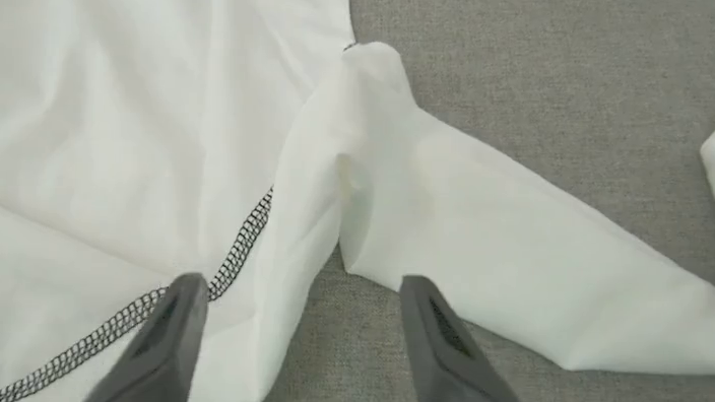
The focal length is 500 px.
Question: In this picture, how far from the camera is the point at <82, 76>?
(A) 79 millimetres (B) 229 millimetres (C) 161 millimetres (D) 113 millimetres
Answer: (B)

Question: In this picture, how far from the camera is the point at <649, 305>?
(A) 276 millimetres (B) 167 millimetres (C) 101 millimetres (D) 454 millimetres
Answer: (B)

Question: In this picture, how far from the camera is the point at <451, 70>?
(A) 131 millimetres (B) 241 millimetres (C) 71 millimetres (D) 39 millimetres
Answer: (B)

Question: In this picture, how far from the camera is the point at <99, 271>?
(A) 91 millimetres (B) 174 millimetres
Answer: (B)

Question: In this picture, how far from the camera is the point at <421, 57>?
(A) 433 millimetres (B) 140 millimetres (C) 247 millimetres
Answer: (C)

Question: In this picture, how far from the camera is the point at <482, 388>?
(A) 53 millimetres (B) 77 millimetres
Answer: (B)

Question: Report the depth value at the point at <432, 171>.
(A) 193 millimetres (B) 378 millimetres (C) 270 millimetres
Answer: (A)

